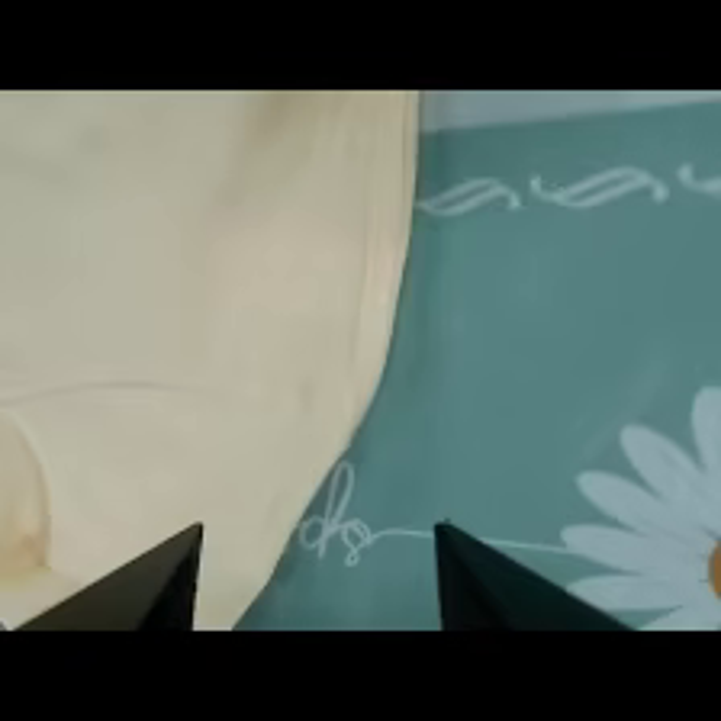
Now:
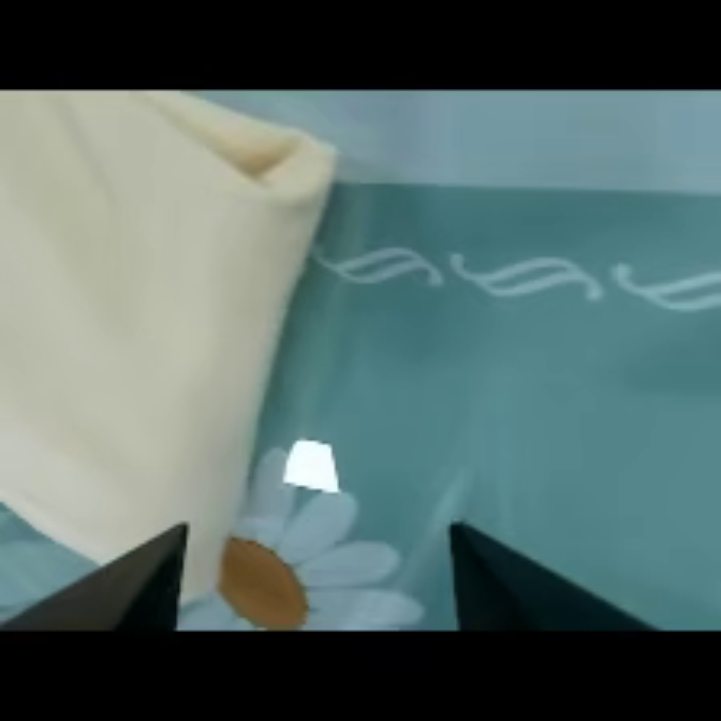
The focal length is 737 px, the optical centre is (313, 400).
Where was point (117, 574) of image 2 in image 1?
on the gripper
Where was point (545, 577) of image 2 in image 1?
on the gripper
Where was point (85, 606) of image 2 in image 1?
on the gripper
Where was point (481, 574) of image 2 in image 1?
on the gripper
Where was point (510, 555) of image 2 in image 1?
on the gripper
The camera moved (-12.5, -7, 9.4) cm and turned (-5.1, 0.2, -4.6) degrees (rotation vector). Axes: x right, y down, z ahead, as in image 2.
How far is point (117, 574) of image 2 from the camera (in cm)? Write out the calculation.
Same point in image 1: it moves with the camera, so can't triangulate
Depth by eye ≈ 15.7 cm
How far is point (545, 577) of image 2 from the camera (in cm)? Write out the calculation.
Same point in image 1: it moves with the camera, so can't triangulate
Depth by eye ≈ 15.7 cm
